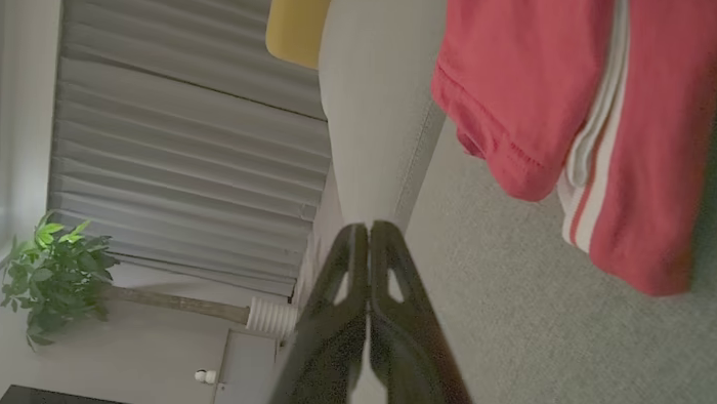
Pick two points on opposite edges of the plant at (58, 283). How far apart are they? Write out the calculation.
True size ≈ 76.3 cm
Edge pixels: (46, 344), (69, 229)
Size in the image = √((69 − 46)² + (344 − 229)²) = 117 px
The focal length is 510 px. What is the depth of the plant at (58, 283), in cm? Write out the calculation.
Depth = focal length × true size / size in the image = 510 × 76.3 / 117 = 332.6 cm
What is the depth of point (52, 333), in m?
3.308
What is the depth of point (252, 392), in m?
2.916
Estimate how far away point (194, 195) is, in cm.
410.4
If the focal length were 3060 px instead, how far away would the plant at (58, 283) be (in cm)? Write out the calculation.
Depth = focal length × true size / size in the image = 3060 × 76.3 / 117 = 1995.5 cm
